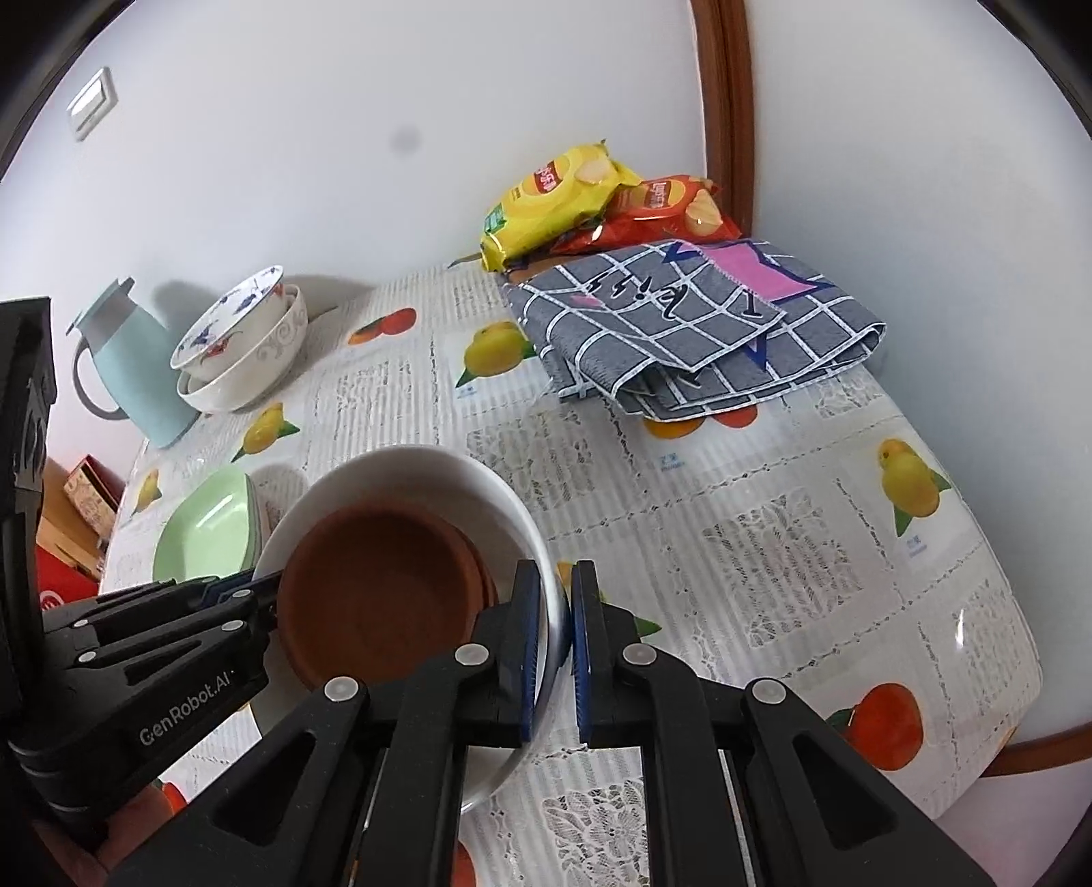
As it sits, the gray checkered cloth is 6.0 cm tall.
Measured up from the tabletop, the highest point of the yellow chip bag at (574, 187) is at 11.4 cm.
